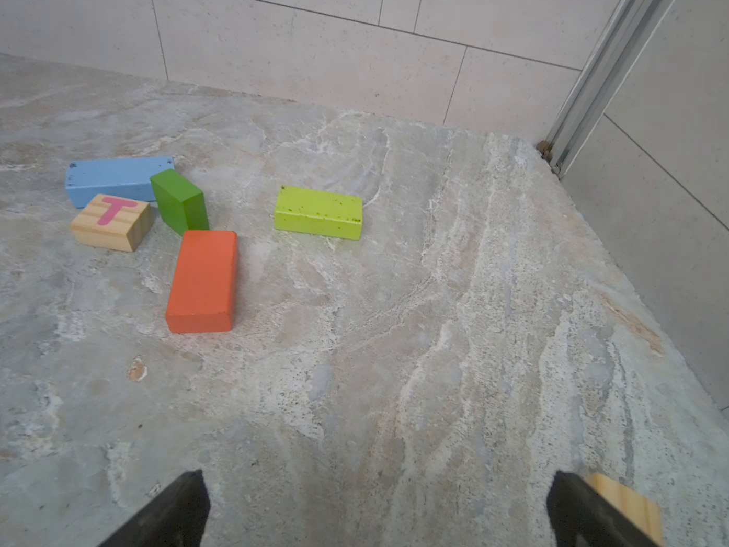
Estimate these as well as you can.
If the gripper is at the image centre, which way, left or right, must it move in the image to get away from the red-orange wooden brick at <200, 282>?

right

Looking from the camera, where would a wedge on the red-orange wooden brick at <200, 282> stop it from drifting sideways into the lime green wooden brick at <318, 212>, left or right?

right

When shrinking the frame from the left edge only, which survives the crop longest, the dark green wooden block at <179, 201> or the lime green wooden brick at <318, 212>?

the lime green wooden brick

